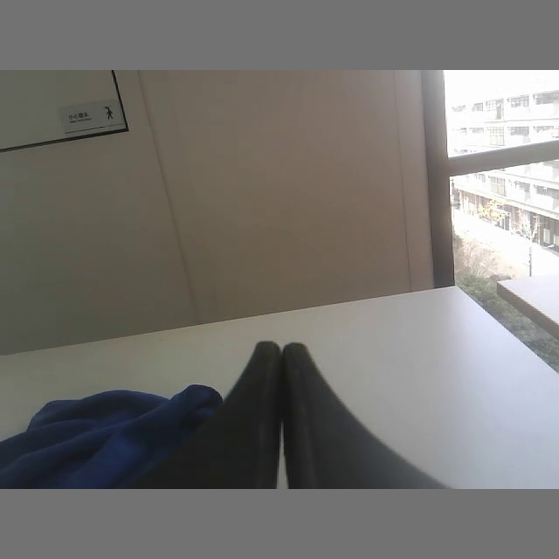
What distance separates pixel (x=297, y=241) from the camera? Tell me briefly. Pixel (x=297, y=241) has a depth from the camera of 1027 mm.
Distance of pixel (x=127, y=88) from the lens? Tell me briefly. Pixel (x=127, y=88) appears at a camera distance of 907 mm.
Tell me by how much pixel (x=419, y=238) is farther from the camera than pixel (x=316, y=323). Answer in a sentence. In this image, pixel (x=419, y=238) is behind pixel (x=316, y=323) by roughly 344 mm.
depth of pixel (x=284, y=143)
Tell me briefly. The camera depth at pixel (x=284, y=143) is 953 mm.
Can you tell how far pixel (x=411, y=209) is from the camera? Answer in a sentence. Seen from the camera, pixel (x=411, y=209) lies at a depth of 1033 mm.
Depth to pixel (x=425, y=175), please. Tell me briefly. From the lens, pixel (x=425, y=175) is about 1006 mm away.
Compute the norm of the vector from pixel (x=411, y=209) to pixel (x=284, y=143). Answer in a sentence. The actual distance between pixel (x=411, y=209) and pixel (x=284, y=143) is close to 344 mm.
